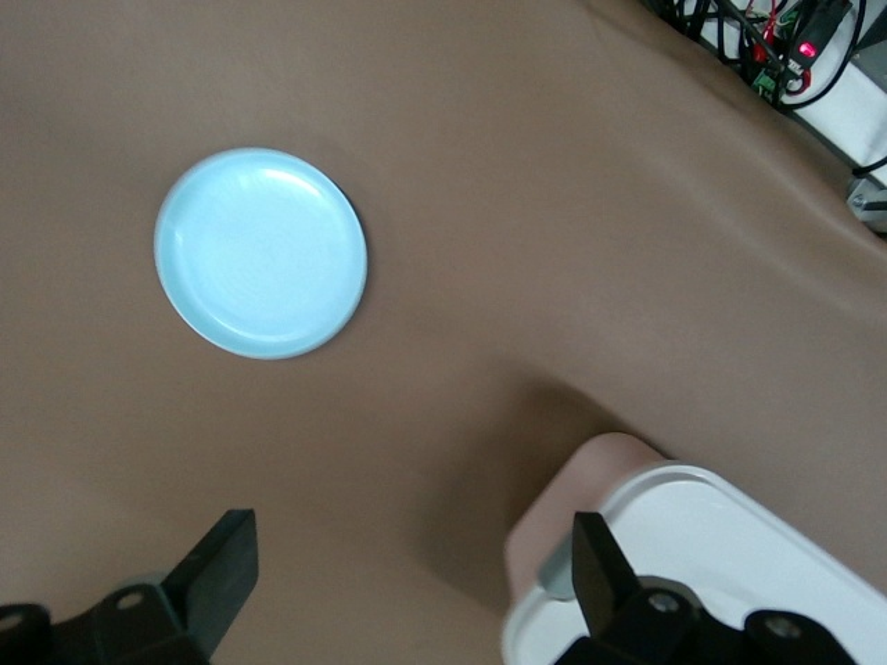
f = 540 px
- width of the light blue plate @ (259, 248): 19 cm
